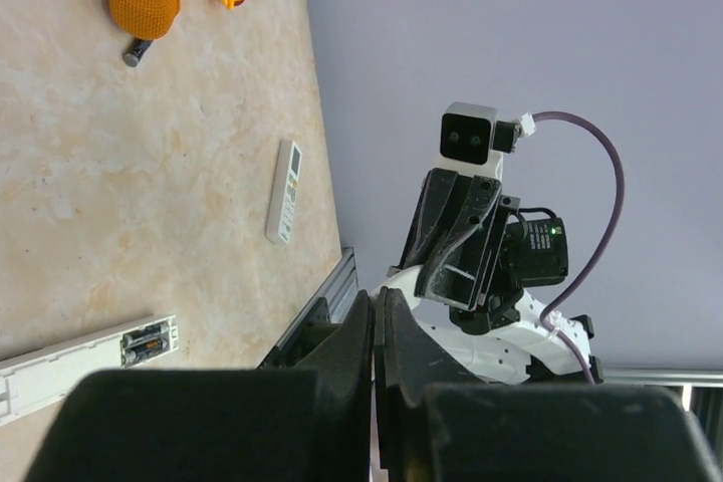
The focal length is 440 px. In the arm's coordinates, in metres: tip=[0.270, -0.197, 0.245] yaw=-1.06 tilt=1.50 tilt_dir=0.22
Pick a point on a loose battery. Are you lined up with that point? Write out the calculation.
Loose battery: at (135, 52)
Spot straight below the gripper: left of the picture
Offset right in the picture ~ 0.060 m
Offset up in the picture ~ 0.230 m
Picture right, in the arm's axes = (cos(yaw), sin(yaw)) = (cos(-1.06), sin(-1.06)) = (0.489, -0.872)
Picture up, in the arm's axes = (-sin(yaw), cos(yaw)) = (0.872, 0.489)
Move = offset right * picture right + offset up * picture up = 0.060 * (0.489, -0.872) + 0.230 * (0.872, 0.489) = (0.230, 0.060) m
Goal = tip + move = (0.270, -0.197) + (0.230, 0.060) = (0.500, -0.137) m
Distance to move = sqrt(0.230**2 + 0.060**2) = 0.238 m
Lined up (within 0.02 m)? 0.238 >= 0.02, so no
